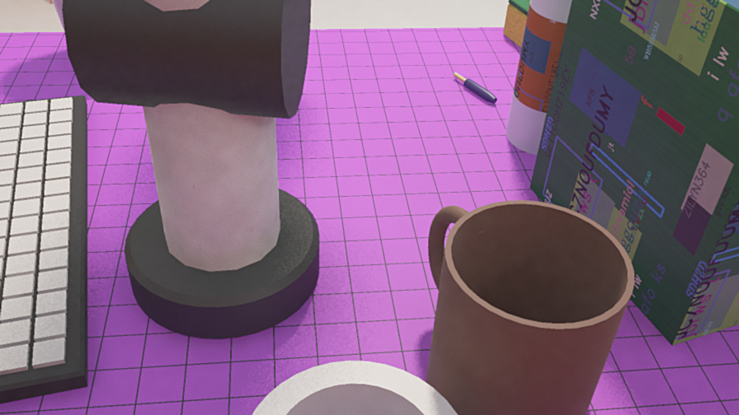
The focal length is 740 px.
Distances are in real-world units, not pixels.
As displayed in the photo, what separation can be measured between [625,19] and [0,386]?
1.311 ft

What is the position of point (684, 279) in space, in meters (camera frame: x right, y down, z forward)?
(0.181, 0.041, 0.425)

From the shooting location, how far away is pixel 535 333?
1.062ft

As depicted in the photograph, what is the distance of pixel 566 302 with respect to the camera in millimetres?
414

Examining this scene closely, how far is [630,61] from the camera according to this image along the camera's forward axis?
43.1 centimetres

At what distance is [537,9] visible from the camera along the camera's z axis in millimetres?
541

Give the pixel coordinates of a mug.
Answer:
(529, 283)

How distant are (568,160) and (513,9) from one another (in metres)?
0.288

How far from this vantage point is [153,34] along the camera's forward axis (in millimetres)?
330

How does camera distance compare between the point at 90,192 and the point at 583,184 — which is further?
the point at 90,192

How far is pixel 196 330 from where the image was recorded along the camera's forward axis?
428 mm

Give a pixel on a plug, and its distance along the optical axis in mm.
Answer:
[477, 89], 667 mm

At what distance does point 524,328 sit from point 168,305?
206mm

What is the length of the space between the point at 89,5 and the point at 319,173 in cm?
26.5

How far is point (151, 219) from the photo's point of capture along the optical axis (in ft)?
1.527

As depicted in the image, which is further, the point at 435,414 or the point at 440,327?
the point at 440,327

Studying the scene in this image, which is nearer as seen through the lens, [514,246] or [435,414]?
[435,414]

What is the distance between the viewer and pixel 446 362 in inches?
14.68

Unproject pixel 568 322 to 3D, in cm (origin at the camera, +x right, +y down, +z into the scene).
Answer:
(11.3, 6.5, 41.9)
